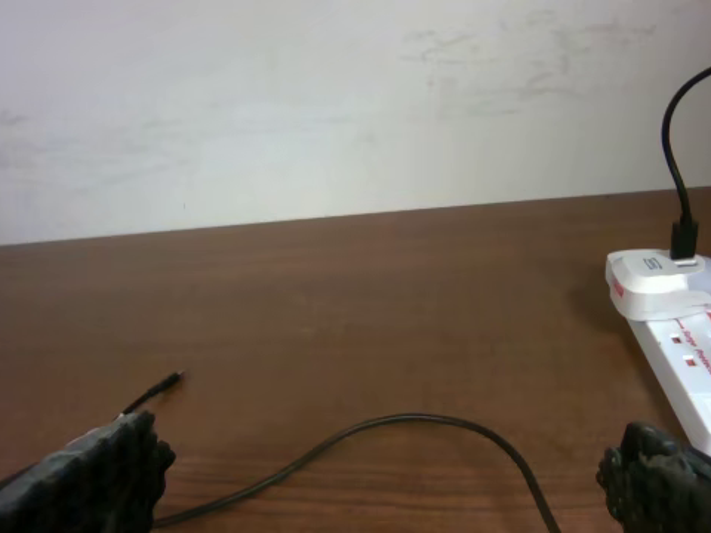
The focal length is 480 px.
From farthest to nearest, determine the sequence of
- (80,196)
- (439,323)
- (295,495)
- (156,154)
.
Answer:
(80,196), (156,154), (439,323), (295,495)

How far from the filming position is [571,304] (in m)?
0.398

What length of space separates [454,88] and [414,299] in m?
0.264

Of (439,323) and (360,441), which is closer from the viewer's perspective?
(360,441)

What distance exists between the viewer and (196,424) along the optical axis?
1.154 ft

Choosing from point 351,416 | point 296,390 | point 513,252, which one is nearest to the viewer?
point 351,416

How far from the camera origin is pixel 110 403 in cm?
38.8

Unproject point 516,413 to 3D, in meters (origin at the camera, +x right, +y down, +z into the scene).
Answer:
(0.106, 0.097, 0.309)

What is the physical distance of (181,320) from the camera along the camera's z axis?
0.481 metres

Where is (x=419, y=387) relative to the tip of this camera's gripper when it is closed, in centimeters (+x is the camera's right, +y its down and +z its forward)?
(4.0, 5.3, 25.0)

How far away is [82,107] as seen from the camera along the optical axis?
62.7 cm

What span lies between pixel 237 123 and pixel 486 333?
0.408 metres

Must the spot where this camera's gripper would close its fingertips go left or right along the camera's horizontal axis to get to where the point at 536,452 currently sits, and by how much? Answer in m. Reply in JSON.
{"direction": "right", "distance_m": 0.102}

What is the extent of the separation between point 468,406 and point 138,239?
0.541 meters

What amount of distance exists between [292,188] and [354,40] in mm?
200

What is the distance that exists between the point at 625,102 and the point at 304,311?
428 millimetres

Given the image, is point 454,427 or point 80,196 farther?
point 80,196

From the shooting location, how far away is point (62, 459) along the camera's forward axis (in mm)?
75

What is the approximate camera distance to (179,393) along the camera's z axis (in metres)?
0.384

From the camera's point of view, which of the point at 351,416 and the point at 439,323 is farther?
the point at 439,323

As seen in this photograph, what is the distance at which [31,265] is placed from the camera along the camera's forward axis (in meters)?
0.667

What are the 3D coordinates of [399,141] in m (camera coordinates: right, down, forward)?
(0.055, -0.154, 0.587)

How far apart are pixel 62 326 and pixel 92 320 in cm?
2.9

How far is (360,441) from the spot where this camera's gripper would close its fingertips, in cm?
23.0

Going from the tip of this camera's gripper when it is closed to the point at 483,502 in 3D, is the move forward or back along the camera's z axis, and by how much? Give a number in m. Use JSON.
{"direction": "forward", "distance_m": 0.164}

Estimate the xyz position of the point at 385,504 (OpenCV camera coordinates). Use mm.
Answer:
(18, 134, 270)

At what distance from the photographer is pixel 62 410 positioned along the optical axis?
0.391 meters
